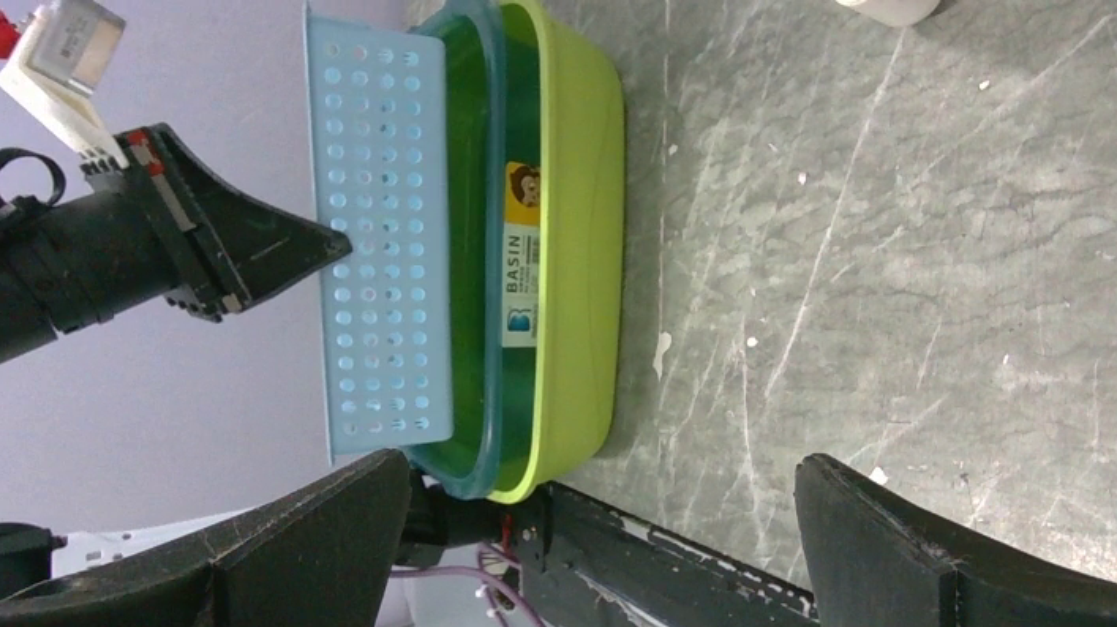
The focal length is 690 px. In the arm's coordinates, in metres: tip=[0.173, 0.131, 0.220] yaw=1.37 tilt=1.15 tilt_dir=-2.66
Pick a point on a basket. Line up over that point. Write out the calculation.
Basket: at (381, 237)
Going straight down, the gripper lands at: (1052, 395)
Offset right in the picture: about -0.330 m
Offset up in the picture: about 0.082 m
Picture right, in the arm's axes = (cos(yaw), sin(yaw)) = (cos(1.37), sin(1.37)) = (0.199, 0.980)
Picture up, in the arm's axes = (-sin(yaw), cos(yaw)) = (-0.980, 0.199)
Move = offset right * picture right + offset up * picture up = -0.330 * (0.199, 0.980) + 0.082 * (-0.980, 0.199) = (-0.146, -0.307) m
Target = tip + move = (0.173, 0.131) + (-0.146, -0.307) = (0.027, -0.176) m
Length of the move = sqrt((-0.146)^2 + (-0.307)^2) = 0.340 m
Lined up already (within 0.02 m)? 0.340 >= 0.02, so no
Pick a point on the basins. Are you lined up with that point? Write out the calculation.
Basins: at (579, 237)
Going straight down, the gripper lands at: (1052, 395)
Offset right in the picture: about -0.269 m
Offset up in the picture: about 0.083 m
Picture right, in the arm's axes = (cos(yaw), sin(yaw)) = (cos(1.37), sin(1.37)) = (0.199, 0.980)
Picture up, in the arm's axes = (-sin(yaw), cos(yaw)) = (-0.980, 0.199)
Move = offset right * picture right + offset up * picture up = -0.269 * (0.199, 0.980) + 0.083 * (-0.980, 0.199) = (-0.135, -0.247) m
Target = tip + move = (0.173, 0.131) + (-0.135, -0.247) = (0.038, -0.116) m
Length of the move = sqrt((-0.135)^2 + (-0.247)^2) = 0.281 m
Lined up (within 0.02 m)? 0.281 >= 0.02, so no
